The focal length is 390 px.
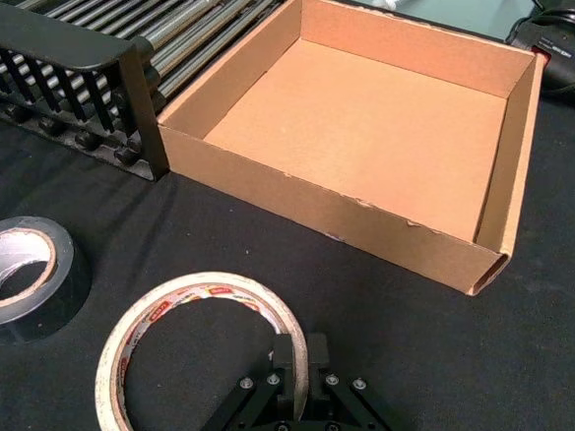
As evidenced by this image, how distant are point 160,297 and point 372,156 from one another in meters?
0.165

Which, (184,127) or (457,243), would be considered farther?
(184,127)

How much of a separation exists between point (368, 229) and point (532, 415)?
0.363 ft

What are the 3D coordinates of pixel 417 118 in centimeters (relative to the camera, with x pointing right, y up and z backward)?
(9.9, 7.3, -29.5)

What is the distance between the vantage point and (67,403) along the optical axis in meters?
0.165

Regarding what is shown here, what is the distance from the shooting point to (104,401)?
0.533 feet

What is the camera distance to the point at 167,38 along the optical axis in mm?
218

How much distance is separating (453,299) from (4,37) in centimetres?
25.8

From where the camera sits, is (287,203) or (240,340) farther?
(287,203)

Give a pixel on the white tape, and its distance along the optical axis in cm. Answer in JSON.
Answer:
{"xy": [201, 347], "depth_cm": 18.3}

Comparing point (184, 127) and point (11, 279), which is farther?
point (184, 127)

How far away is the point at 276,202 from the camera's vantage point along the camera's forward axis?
8.87 inches

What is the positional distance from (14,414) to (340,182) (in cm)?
20.5

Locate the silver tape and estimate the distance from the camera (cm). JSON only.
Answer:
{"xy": [20, 276], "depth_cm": 20.3}

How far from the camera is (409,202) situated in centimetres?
24.3

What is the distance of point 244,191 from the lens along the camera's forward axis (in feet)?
0.760

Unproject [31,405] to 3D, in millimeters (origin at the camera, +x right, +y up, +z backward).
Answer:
(-111, -83, -164)

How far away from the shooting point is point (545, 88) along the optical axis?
0.307m

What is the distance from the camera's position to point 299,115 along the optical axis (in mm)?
292
